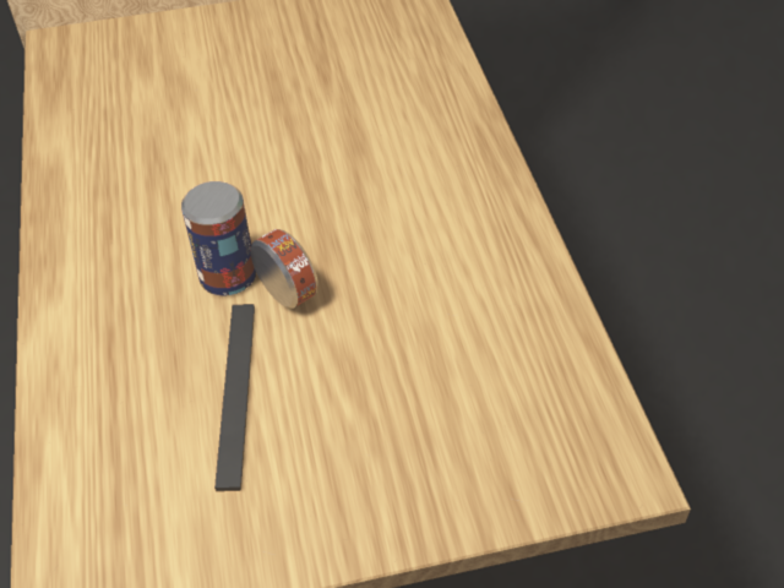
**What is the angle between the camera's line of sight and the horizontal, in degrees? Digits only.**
49

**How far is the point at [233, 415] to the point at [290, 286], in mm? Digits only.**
151

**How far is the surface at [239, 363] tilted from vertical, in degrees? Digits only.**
90

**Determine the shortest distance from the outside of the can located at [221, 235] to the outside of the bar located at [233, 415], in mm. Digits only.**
17

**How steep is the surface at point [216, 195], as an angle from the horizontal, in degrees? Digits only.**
0

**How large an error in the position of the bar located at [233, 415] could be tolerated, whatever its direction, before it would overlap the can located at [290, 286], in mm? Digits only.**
23

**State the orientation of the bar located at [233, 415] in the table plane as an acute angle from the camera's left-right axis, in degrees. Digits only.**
88

